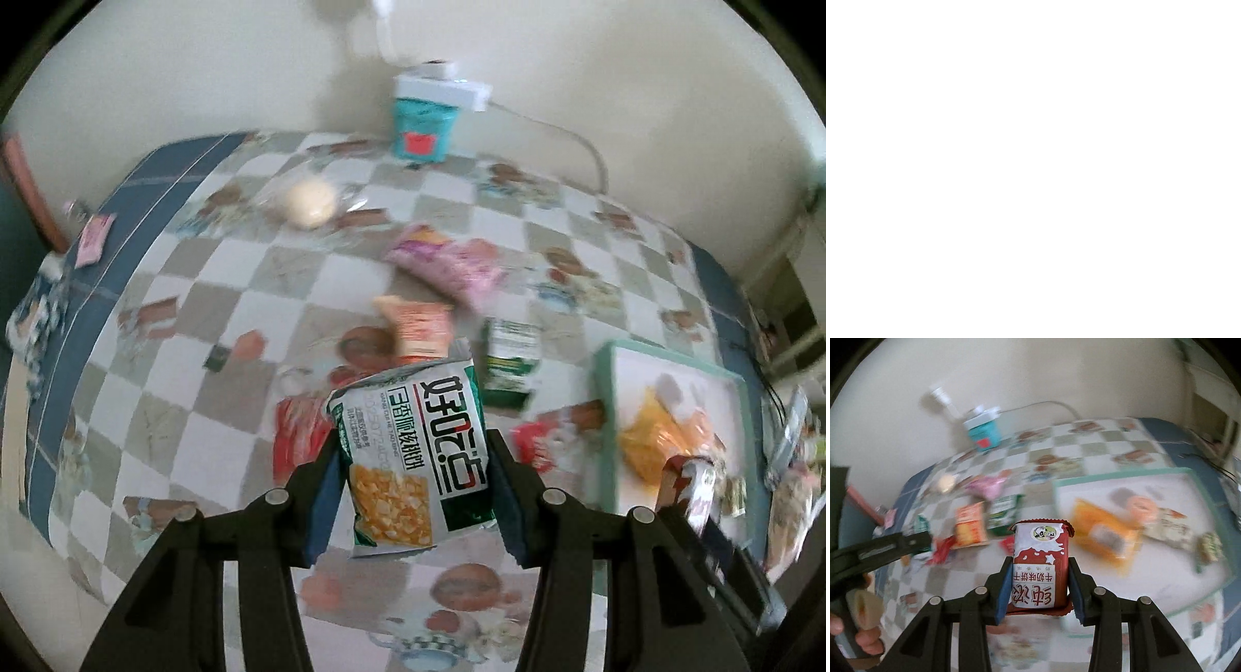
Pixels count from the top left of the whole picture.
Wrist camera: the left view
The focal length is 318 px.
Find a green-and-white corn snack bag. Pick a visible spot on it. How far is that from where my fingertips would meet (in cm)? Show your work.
Where the fingertips would meet: at (411, 438), depth ≈ 13.1 cm
Green-and-white corn snack bag: at (413, 455), depth ≈ 10.0 cm
Ahead = object depth - fingertip depth = 10.0 - 13.1 = -3.1 cm
Right of the fingertips ≈ 0.1 cm
Down from the fingertips ≈ -0.2 cm
Straight-line distance = √(ahead² + right² + down²) = √((-3.1)² + 0.1² + (-0.2)²) = 3.1 cm
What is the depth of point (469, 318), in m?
0.279
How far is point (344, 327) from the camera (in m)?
0.263
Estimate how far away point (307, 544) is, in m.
0.064
